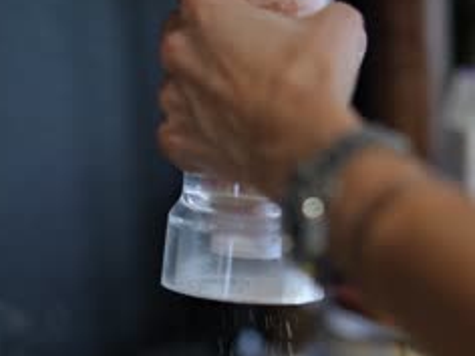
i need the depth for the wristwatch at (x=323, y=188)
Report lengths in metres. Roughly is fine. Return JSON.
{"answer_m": 0.69}
